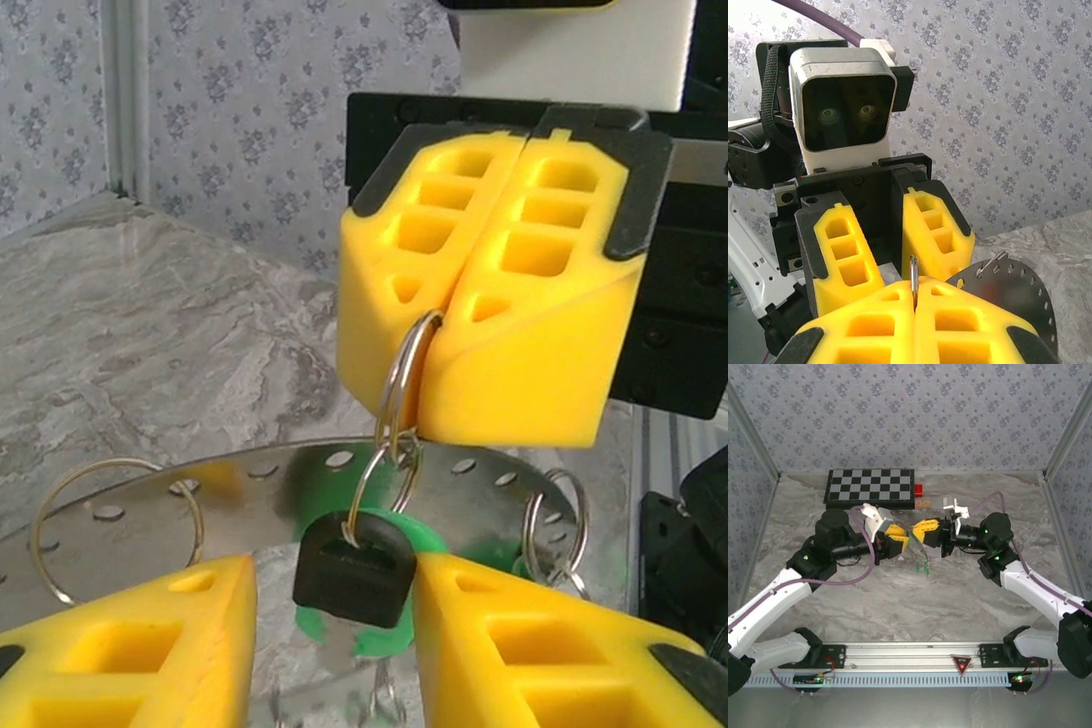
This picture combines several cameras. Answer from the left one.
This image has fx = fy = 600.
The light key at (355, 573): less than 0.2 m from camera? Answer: Yes
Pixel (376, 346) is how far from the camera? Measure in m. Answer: It's about 0.093 m away.
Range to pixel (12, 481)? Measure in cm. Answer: 42.8 cm, roughly.
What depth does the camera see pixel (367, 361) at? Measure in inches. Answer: Roughly 3.8 in from the viewpoint.
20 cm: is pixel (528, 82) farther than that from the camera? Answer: No
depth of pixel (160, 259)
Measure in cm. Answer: Roughly 69.1 cm.
